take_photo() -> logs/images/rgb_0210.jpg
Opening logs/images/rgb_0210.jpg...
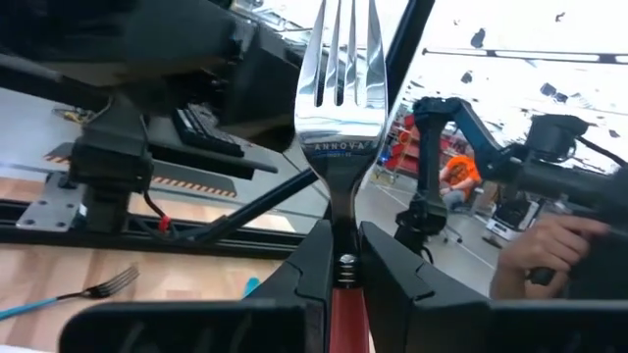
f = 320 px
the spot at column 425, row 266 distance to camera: 72 millimetres
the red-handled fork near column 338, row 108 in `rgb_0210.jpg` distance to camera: 101 millimetres
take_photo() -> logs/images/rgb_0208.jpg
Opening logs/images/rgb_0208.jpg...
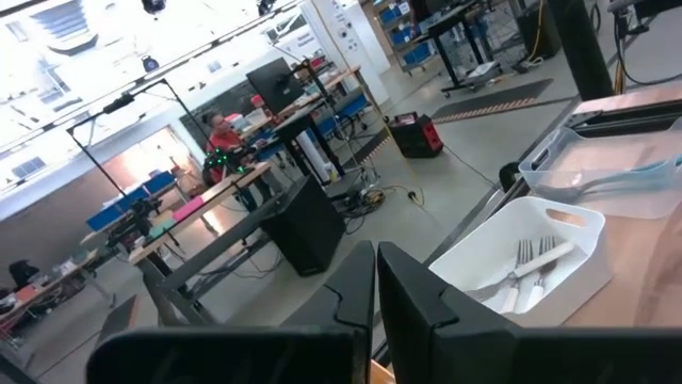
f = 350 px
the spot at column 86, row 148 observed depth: 4199 millimetres
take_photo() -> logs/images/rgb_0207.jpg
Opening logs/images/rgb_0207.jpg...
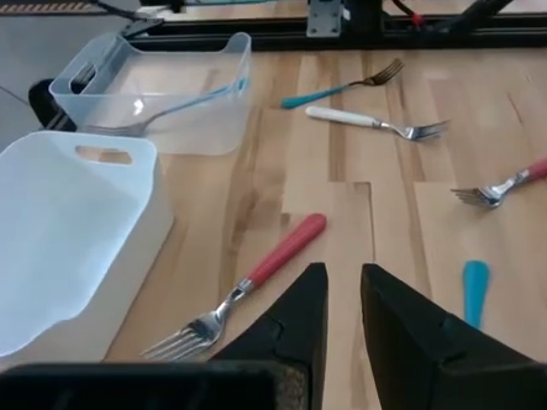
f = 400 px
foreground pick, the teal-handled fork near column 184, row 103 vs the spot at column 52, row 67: The teal-handled fork near column 184, row 103
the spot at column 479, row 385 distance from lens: 45 millimetres
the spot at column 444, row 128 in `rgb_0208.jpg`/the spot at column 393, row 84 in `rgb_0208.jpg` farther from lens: The spot at column 393, row 84 in `rgb_0208.jpg`
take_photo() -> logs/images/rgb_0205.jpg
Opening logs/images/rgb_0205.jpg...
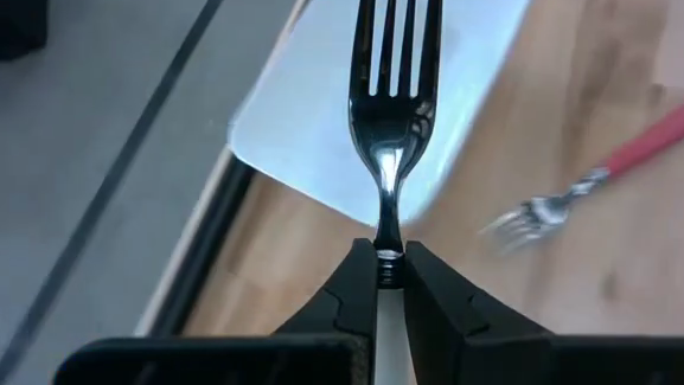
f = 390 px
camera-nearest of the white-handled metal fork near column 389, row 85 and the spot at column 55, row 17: The white-handled metal fork near column 389, row 85
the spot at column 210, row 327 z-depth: 304 millimetres
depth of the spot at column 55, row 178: 1555 millimetres
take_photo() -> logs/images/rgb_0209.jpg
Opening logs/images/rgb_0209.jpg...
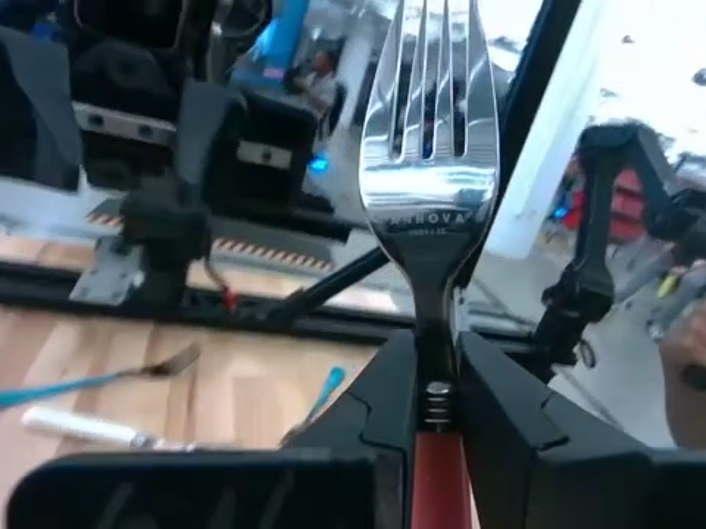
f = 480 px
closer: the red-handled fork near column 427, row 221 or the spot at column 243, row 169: The red-handled fork near column 427, row 221
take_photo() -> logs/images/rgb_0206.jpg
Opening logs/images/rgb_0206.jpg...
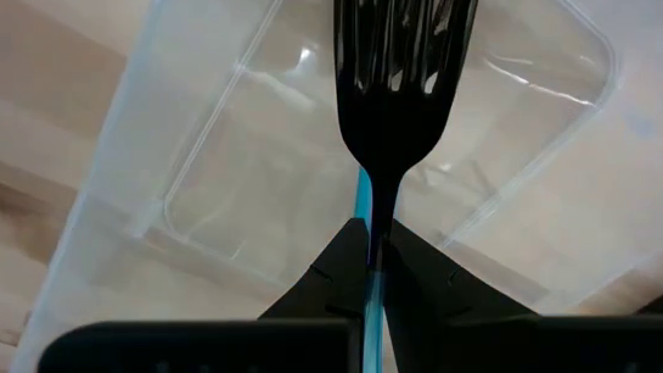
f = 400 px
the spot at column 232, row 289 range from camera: 215 millimetres
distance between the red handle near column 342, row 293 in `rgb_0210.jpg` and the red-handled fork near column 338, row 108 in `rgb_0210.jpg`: 57 millimetres
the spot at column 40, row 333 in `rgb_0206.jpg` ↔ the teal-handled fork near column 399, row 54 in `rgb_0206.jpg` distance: 273 millimetres
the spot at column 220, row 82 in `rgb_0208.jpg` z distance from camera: 4889 millimetres
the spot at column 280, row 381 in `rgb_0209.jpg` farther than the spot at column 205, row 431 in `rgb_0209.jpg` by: 95 millimetres
